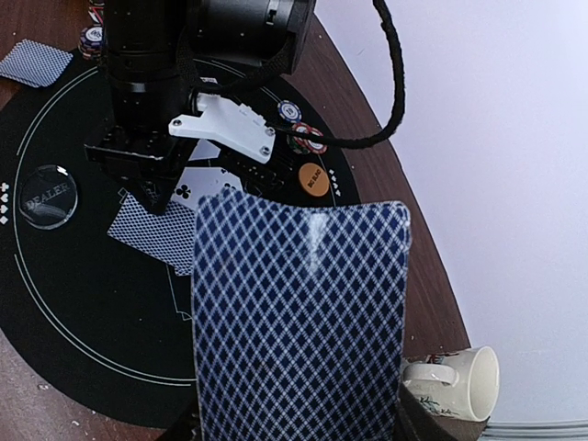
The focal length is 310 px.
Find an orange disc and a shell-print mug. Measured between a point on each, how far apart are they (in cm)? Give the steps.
Orange disc: at (313, 178), depth ≈ 41.2 cm
Shell-print mug: at (456, 385), depth ≈ 27.4 cm
Difference across the image ≈ 27.6 cm
Depth difference = 41.2 - 27.4 = 13.8 cm
Total distance = √(difference across the image² + depth difference²) = √(27.6² + 13.8²) = 30.9 cm
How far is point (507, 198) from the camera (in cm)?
43.2
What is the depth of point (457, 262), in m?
0.522
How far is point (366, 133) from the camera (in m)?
0.528
